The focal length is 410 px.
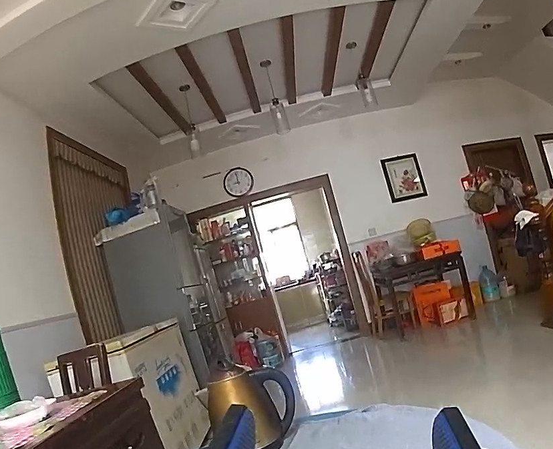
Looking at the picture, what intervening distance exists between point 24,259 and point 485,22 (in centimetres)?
440.4

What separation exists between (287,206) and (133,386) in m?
4.11

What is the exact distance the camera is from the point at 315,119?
4.90 metres

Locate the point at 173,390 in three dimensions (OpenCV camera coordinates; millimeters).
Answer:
(-656, 984, 2312)

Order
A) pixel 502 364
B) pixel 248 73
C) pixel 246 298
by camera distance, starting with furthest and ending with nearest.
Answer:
pixel 246 298 > pixel 248 73 > pixel 502 364

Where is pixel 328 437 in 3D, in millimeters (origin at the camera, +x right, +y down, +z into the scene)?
(107, 465, 805)

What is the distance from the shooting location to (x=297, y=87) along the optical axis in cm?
411.3

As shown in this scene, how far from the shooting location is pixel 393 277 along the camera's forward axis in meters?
4.16

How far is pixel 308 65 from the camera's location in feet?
12.02

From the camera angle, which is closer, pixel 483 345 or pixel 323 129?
pixel 483 345

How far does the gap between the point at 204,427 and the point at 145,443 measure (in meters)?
1.72

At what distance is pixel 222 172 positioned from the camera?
5.00 meters

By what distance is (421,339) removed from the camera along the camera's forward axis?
364.0 cm

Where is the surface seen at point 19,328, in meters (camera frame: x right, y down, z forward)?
(-1.453, 0.485, 1.900)

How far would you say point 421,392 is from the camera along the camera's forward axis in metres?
2.37

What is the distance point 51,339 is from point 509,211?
5203 millimetres

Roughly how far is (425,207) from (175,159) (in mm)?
3103

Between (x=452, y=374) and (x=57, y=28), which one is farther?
(x=452, y=374)

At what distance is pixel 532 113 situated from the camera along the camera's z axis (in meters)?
4.95

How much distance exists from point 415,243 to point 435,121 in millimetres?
1705

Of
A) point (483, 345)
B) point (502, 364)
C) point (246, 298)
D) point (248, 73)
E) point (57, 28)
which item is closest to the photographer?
point (57, 28)

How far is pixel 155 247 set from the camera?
316.8 cm

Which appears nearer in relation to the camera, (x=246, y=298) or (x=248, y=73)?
(x=248, y=73)
